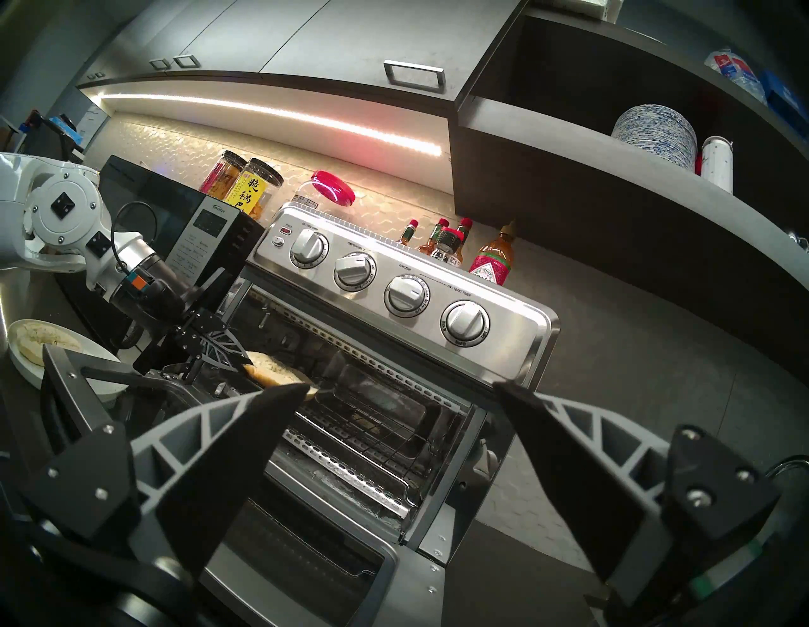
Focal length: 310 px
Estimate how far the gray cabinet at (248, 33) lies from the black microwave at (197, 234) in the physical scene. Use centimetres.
64.8
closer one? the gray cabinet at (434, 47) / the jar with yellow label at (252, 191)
gray cabinet
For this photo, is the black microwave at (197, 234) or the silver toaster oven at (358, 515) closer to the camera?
silver toaster oven
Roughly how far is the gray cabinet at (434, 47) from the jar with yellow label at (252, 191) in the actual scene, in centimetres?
49.2
